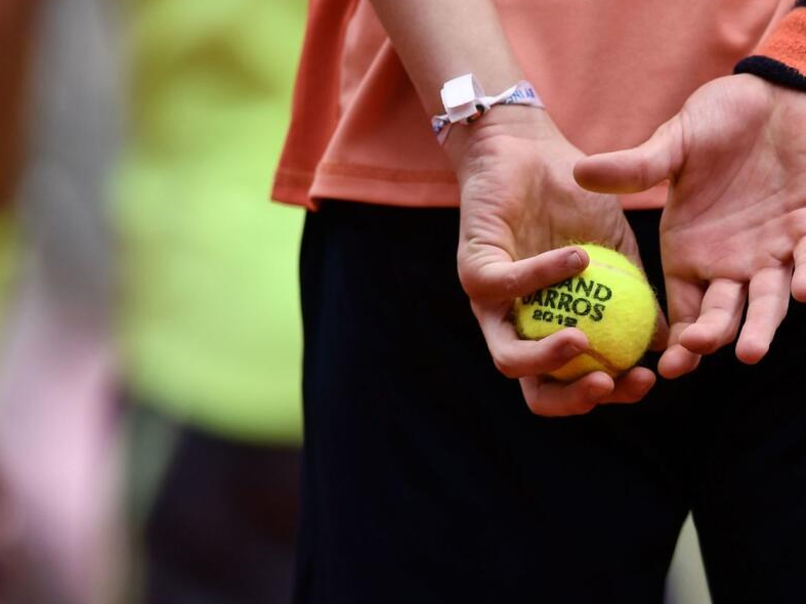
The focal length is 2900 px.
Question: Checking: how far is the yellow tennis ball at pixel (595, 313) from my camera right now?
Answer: 118.3 cm

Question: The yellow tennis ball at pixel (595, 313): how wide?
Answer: 5.9 cm

